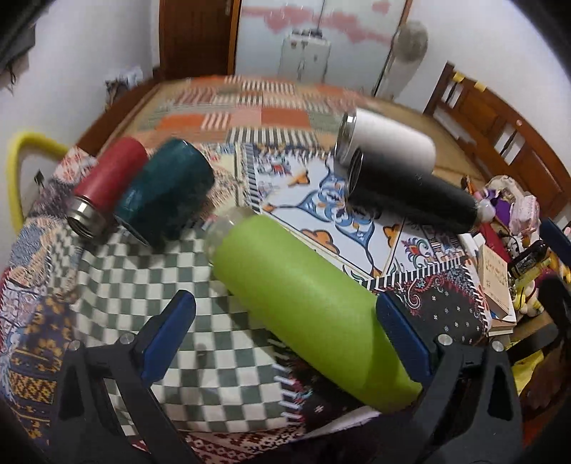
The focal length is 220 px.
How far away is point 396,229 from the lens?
0.241 metres

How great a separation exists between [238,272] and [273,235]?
0.103 feet

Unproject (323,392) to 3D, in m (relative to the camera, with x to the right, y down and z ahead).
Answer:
(0.028, 0.121, 0.129)

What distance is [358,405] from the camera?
12.4 cm

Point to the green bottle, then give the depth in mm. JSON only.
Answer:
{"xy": [310, 303], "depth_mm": 115}

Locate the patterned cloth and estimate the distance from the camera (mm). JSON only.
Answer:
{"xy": [118, 285], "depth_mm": 153}

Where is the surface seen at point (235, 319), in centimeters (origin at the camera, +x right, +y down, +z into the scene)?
(-3.9, 7.0, 15.7)

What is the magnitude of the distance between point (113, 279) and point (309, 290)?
0.179 meters

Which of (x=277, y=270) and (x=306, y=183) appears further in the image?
(x=306, y=183)

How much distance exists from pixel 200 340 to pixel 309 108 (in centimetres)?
93.1

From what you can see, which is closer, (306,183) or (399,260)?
(399,260)

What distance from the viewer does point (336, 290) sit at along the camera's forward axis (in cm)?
11.8

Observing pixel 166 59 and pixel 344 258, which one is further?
pixel 166 59

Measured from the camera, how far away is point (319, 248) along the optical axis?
208 mm

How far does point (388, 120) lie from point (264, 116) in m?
0.598

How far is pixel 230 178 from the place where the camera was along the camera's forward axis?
0.254 m

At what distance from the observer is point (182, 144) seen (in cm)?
16.9

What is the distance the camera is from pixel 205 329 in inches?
5.84

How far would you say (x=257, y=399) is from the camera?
121 millimetres
